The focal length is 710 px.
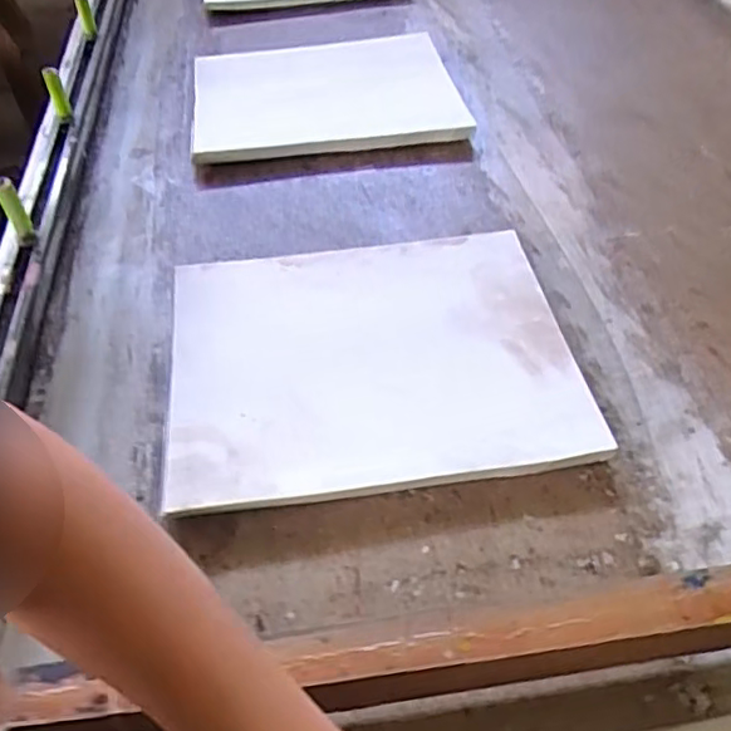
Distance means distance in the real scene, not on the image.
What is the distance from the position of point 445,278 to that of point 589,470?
0.587ft

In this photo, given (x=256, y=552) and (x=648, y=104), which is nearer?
(x=256, y=552)

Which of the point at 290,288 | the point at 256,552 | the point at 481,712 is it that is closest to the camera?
the point at 481,712

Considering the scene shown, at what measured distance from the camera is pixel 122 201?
0.640 meters

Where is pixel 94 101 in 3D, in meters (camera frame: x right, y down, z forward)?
(-0.304, -0.296, 0.793)

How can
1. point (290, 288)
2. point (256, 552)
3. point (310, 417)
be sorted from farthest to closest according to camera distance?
point (290, 288)
point (310, 417)
point (256, 552)

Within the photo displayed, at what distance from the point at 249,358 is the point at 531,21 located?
2.027 ft

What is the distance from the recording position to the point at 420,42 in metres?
0.809

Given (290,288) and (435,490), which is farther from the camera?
(290,288)

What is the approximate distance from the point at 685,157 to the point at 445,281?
30.1 centimetres

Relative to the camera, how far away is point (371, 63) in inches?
32.42

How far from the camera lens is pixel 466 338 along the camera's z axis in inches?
19.32

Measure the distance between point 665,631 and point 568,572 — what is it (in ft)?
0.244

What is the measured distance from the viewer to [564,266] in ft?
1.831

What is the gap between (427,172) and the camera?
0.654 metres

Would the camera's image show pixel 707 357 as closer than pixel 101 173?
Yes

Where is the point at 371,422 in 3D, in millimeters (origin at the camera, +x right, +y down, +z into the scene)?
(4, 36, 441)

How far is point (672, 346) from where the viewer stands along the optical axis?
498 millimetres

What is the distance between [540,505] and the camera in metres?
0.416

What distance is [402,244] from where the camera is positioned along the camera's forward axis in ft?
1.842

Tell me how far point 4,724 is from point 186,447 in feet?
0.572

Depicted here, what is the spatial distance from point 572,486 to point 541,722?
0.447 feet

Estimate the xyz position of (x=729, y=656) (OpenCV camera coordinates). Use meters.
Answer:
(0.182, 0.145, 0.353)
